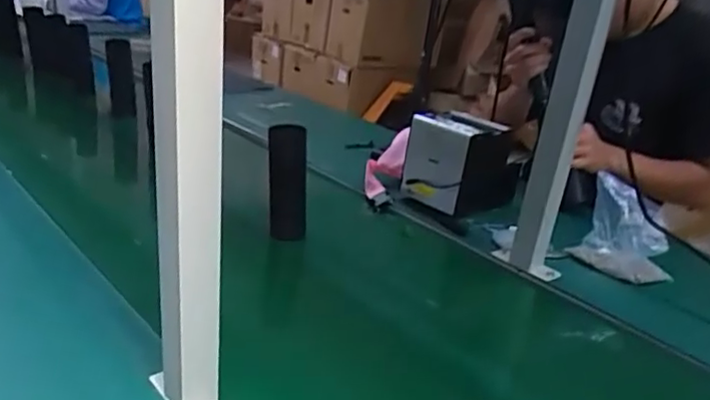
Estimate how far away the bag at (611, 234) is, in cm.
89.7
